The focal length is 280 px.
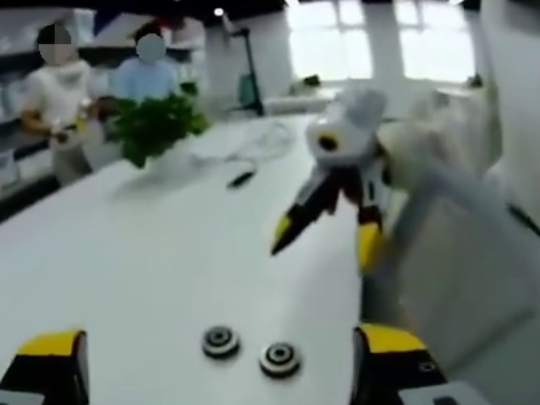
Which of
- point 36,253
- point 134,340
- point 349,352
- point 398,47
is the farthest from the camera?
point 398,47

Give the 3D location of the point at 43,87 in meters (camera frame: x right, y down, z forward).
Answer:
(-1.249, -0.670, 1.133)

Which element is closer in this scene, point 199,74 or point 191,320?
point 191,320

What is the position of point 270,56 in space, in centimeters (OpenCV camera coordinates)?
(10.8, -274.6, 490.7)

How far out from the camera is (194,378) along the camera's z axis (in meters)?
0.257

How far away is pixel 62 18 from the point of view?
181.4 centimetres

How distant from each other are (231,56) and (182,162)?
4.663 m

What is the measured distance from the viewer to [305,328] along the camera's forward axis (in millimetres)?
319

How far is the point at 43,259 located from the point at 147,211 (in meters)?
0.300

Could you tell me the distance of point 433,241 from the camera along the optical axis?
0.282 meters

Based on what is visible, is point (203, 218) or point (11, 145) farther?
point (11, 145)

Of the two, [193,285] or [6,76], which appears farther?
[6,76]

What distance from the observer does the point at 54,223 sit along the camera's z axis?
2.187 feet

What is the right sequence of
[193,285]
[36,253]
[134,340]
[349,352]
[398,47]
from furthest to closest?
[398,47]
[36,253]
[193,285]
[134,340]
[349,352]

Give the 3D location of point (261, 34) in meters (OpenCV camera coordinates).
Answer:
(-0.037, -3.226, 4.803)

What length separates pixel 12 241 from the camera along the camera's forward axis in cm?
57.5

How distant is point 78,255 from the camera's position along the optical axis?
0.501 metres

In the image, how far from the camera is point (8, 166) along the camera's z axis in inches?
60.29

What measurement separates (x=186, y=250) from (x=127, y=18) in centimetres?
405.8

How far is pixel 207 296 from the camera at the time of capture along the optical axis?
0.385m

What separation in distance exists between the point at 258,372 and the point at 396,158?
302 millimetres

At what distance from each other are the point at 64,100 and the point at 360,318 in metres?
1.742

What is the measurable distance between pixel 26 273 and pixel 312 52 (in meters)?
5.315
